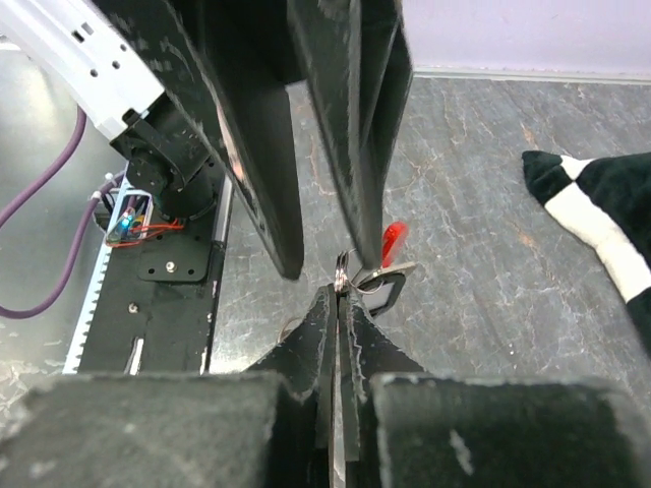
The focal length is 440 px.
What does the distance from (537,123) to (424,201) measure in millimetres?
211

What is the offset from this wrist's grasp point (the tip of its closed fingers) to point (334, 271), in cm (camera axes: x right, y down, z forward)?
(0.5, 1.2, 31.4)

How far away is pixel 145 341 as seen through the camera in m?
0.422

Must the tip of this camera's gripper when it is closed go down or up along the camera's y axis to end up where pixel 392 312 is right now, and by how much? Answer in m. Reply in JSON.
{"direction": "down", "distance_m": 0.052}

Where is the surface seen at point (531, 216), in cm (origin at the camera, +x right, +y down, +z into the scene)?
(23.9, -3.2, 49.9)

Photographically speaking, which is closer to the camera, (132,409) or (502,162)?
(132,409)

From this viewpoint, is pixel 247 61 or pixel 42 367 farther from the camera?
pixel 42 367

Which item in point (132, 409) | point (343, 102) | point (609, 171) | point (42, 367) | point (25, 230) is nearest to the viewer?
point (132, 409)

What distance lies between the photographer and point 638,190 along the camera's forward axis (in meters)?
0.409

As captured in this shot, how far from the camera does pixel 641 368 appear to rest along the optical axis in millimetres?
412

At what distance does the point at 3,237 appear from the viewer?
1.567ft

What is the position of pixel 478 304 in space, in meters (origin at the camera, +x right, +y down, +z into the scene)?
(0.158, 0.062, 0.445)

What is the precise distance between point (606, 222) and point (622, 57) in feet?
1.262

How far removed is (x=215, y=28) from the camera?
0.124 metres

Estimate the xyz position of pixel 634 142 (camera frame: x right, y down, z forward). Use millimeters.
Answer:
(407, -133, 559)

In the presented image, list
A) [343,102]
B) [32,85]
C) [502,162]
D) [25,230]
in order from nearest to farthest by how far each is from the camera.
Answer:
1. [343,102]
2. [25,230]
3. [502,162]
4. [32,85]

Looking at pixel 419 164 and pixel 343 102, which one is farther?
pixel 419 164

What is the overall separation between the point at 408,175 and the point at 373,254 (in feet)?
1.346

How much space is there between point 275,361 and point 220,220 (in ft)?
1.388

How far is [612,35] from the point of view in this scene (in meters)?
0.635

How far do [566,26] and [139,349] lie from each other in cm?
70.4

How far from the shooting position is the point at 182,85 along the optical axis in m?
0.122

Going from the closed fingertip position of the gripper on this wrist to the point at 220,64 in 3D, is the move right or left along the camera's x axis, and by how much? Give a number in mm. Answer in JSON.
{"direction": "left", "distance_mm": 34}

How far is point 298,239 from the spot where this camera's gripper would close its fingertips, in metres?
0.024

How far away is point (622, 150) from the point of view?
552mm

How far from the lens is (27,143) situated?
54.3cm

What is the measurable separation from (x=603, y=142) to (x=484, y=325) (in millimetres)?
322
